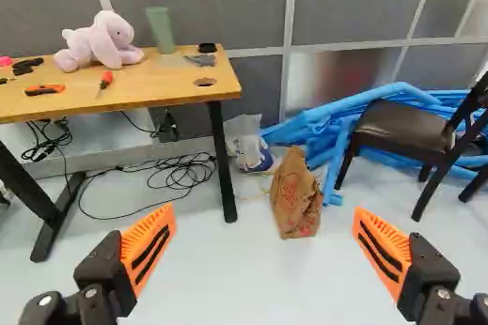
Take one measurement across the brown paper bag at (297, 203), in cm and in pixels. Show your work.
Physical size ≈ 40.3 cm
Opposite edges: (284, 158), (307, 235)
Size in pixels = √((307 − 284)² + (235 − 158)²) = 80 px
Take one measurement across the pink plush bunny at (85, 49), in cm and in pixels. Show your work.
Physical size ≈ 29.0 cm
Opposite edges: (56, 62), (133, 31)
Size in pixels = √((133 − 56)² + (62 − 31)²) = 83 px
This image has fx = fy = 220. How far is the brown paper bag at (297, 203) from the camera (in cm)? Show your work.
Depth = focal length × physical size ÷ size in pixels = 220 × 40.3 ÷ 80 = 110.8 cm
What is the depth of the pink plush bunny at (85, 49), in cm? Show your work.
Depth = focal length × physical size ÷ size in pixels = 220 × 29.0 ÷ 83 = 76.9 cm
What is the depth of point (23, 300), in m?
0.869
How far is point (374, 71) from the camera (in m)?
1.557
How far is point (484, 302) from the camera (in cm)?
9.8
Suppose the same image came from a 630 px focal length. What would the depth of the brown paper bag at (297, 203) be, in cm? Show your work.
Depth = focal length × physical size ÷ size in pixels = 630 × 40.3 ÷ 80 = 317.4 cm
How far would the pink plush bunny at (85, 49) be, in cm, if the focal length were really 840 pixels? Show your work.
Depth = focal length × physical size ÷ size in pixels = 840 × 29.0 ÷ 83 = 293.5 cm
